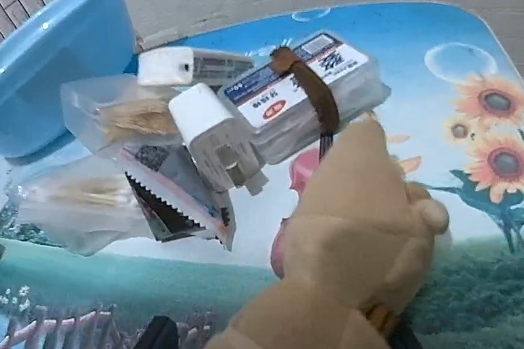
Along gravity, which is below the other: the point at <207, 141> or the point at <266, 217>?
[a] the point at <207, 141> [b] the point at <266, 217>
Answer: b
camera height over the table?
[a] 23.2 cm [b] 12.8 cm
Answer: b
